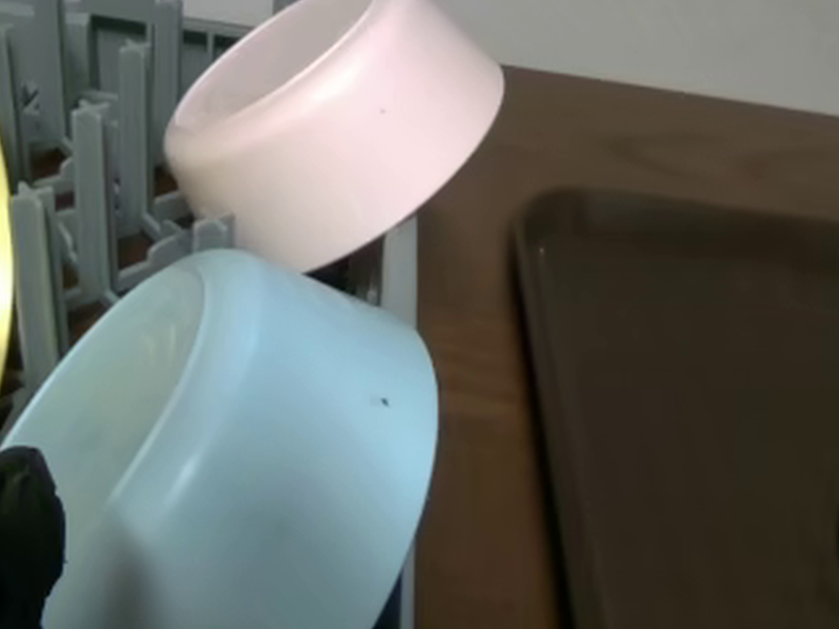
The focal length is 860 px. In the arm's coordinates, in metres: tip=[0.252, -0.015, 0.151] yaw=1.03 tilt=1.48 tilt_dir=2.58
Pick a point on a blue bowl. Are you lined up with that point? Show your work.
Blue bowl: pixel (250, 452)
Going straight down, the gripper lands: below the image
Error right in the image ~ -0.025 m
Error up in the image ~ 0.039 m
Image right, in the arm's axes = (cos(yaw), sin(yaw)) = (cos(1.03), sin(1.03)) = (0.515, 0.857)
Image up, in the arm's axes = (-sin(yaw), cos(yaw)) = (-0.857, 0.515)
Move = error right * image right + error up * image up = -0.025 * (0.515, 0.857) + 0.039 * (-0.857, 0.515) = (-0.046, -0.001) m
New position = tip + move = (0.252, -0.015) + (-0.046, -0.001) = (0.206, -0.016) m
Length of the move = sqrt((-0.046)**2 + (-0.001)**2) = 0.046 m
Lined up (within 0.02 m)? 0.046 >= 0.02, so no
